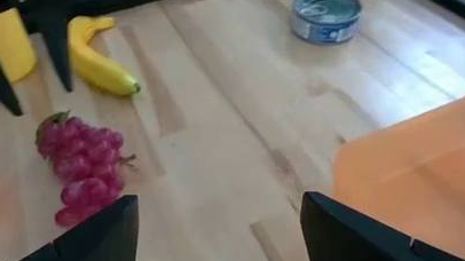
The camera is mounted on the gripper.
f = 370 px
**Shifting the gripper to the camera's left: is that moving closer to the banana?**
yes

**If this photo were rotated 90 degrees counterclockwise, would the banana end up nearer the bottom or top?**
bottom

